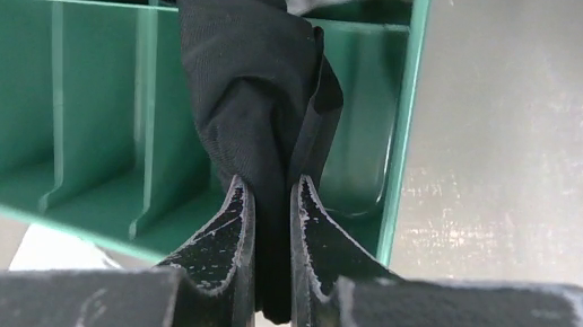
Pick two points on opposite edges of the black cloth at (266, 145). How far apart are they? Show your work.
Physical size ≈ 3.9 cm
Edges: (214, 163), (337, 123)
Apparent size = sqrt((337 - 214)^2 + (163 - 123)^2) = 129 px
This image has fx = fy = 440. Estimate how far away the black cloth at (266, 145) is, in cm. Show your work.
Depth = focal length * physical size / apparent size = 440 * 3.9 / 129 = 13.3 cm
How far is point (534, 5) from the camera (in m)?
0.210
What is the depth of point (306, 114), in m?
0.128
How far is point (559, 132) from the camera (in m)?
0.216
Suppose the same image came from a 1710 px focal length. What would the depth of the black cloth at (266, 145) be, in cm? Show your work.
Depth = focal length * physical size / apparent size = 1710 * 3.9 / 129 = 51.7 cm
